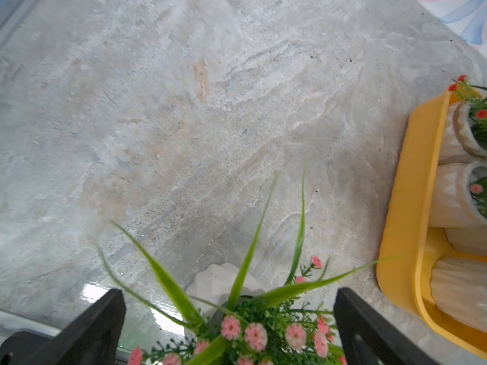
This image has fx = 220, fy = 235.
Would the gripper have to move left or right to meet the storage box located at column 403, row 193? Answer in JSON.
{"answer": "right"}
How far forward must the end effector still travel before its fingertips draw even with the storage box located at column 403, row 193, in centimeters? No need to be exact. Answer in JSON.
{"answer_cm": 21}
